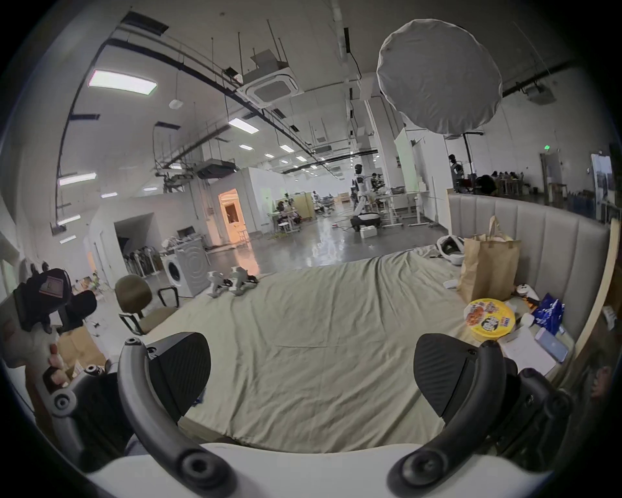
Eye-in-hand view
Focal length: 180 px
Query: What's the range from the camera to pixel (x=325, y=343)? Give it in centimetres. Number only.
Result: 58
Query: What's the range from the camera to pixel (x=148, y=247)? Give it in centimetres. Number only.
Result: 523
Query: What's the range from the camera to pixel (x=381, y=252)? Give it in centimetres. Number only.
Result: 269
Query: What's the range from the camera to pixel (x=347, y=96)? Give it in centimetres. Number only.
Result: 526
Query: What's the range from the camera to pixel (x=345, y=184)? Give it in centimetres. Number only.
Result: 711
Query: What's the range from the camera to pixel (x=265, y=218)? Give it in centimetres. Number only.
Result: 732
